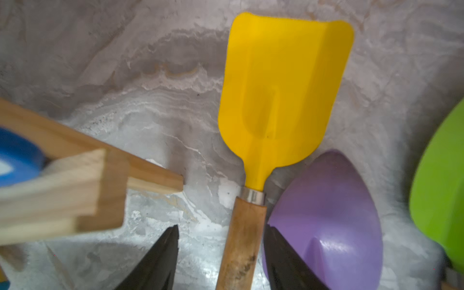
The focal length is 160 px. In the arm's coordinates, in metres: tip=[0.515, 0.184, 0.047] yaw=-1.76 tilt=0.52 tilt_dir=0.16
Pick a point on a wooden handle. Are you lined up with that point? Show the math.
Wooden handle: pixel (241, 241)
Where the gripper would land: (227, 224)
Error right in the picture ≈ 0.010 m
Error up in the picture ≈ -0.007 m
Picture right, in the arm's axes = (cos(yaw), sin(yaw)) = (cos(-1.76), sin(-1.76)) = (-0.188, -0.982)
Picture up, in the arm's axes = (-sin(yaw), cos(yaw)) = (0.982, -0.188)
Move = error right * picture right + error up * picture up = 0.010 * (-0.188, -0.982) + (-0.007) * (0.982, -0.188) = (-0.009, -0.009) m
Target = tip + move = (0.515, 0.184) + (-0.009, -0.009) = (0.506, 0.175) m
Length of the move = sqrt((-0.009)^2 + (-0.009)^2) = 0.013 m
Lined up (within 0.02 m)? 0.013 < 0.02, so yes
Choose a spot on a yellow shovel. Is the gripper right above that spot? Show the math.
Yellow shovel: pixel (281, 95)
Where the gripper would land: (227, 224)
Error right in the picture ≈ 0.035 m
Error up in the picture ≈ 0.081 m
Picture right, in the arm's axes = (cos(yaw), sin(yaw)) = (cos(-1.76), sin(-1.76)) = (-0.188, -0.982)
Picture up, in the arm's axes = (-sin(yaw), cos(yaw)) = (0.982, -0.188)
Move = error right * picture right + error up * picture up = 0.035 * (-0.188, -0.982) + 0.081 * (0.982, -0.188) = (0.073, -0.050) m
Target = tip + move = (0.515, 0.184) + (0.073, -0.050) = (0.588, 0.134) m
Length of the move = sqrt(0.073^2 + (-0.050)^2) = 0.088 m
Lined up (within 0.02 m)? 0.088 >= 0.02, so no
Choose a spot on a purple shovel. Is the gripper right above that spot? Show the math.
Purple shovel: pixel (326, 213)
Where the gripper would land: (227, 224)
Error right in the picture ≈ 0.062 m
Error up in the picture ≈ 0.010 m
Picture right, in the arm's axes = (cos(yaw), sin(yaw)) = (cos(-1.76), sin(-1.76)) = (-0.188, -0.982)
Picture up, in the arm's axes = (-sin(yaw), cos(yaw)) = (0.982, -0.188)
Move = error right * picture right + error up * picture up = 0.062 * (-0.188, -0.982) + 0.010 * (0.982, -0.188) = (-0.002, -0.063) m
Target = tip + move = (0.515, 0.184) + (-0.002, -0.063) = (0.513, 0.121) m
Length of the move = sqrt((-0.002)^2 + (-0.063)^2) = 0.063 m
Lined up (within 0.02 m)? 0.063 >= 0.02, so no
